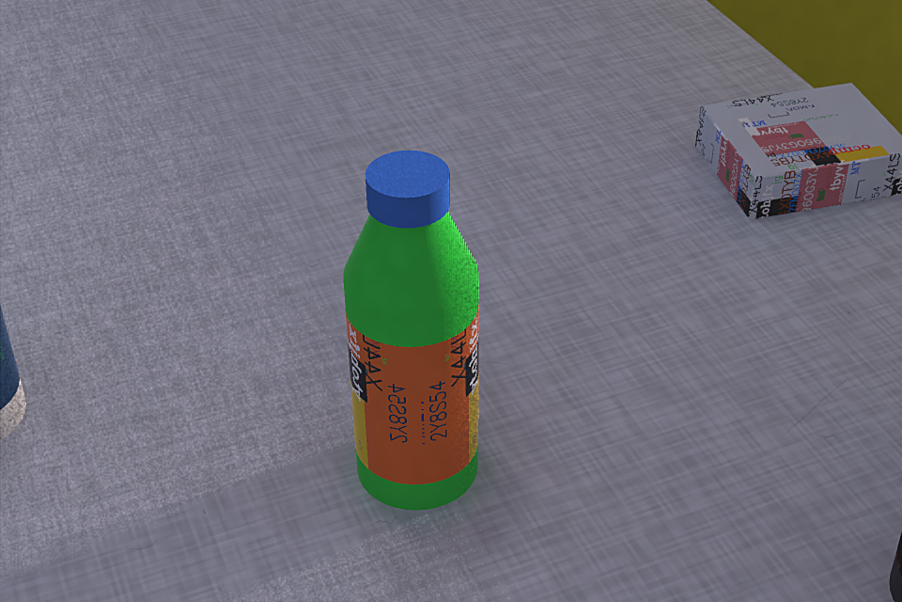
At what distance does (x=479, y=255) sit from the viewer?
70.8cm

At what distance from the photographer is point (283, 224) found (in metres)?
0.730

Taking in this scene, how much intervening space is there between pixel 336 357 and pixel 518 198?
153mm

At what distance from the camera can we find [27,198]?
2.460ft

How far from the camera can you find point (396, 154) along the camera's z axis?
1.683 feet

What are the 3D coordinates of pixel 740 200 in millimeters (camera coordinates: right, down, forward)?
(150, -52, 734)

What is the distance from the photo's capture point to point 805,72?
4.111 ft

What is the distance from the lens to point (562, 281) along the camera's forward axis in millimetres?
691

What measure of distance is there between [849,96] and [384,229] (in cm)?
36.8

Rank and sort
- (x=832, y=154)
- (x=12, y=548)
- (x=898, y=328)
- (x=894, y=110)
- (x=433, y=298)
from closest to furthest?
(x=433, y=298) → (x=12, y=548) → (x=898, y=328) → (x=832, y=154) → (x=894, y=110)

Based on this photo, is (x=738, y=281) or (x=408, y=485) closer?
(x=408, y=485)

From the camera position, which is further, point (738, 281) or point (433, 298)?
point (738, 281)

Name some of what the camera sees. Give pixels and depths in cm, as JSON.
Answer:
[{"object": "bottle", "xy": [412, 338], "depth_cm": 51.8}]

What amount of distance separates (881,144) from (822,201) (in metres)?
0.043

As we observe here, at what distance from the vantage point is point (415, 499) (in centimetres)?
57.2

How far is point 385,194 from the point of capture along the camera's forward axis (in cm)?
49.4

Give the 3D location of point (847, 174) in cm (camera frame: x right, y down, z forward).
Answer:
(20.2, -6.4, 72.6)

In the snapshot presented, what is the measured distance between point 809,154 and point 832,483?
20.7cm
